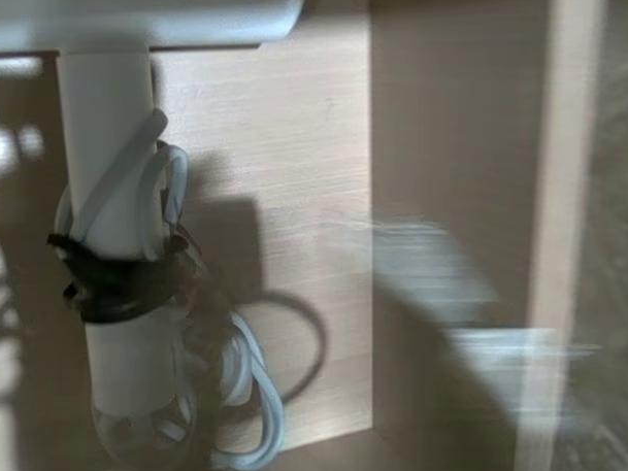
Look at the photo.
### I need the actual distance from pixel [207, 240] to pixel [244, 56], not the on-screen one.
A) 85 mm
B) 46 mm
A

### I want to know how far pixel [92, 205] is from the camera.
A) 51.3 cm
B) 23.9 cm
B

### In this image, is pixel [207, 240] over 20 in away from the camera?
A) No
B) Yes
A

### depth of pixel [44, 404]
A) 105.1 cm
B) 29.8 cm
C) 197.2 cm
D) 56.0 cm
B

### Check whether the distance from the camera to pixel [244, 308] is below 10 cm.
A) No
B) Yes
A

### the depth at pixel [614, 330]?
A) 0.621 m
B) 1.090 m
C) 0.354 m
C

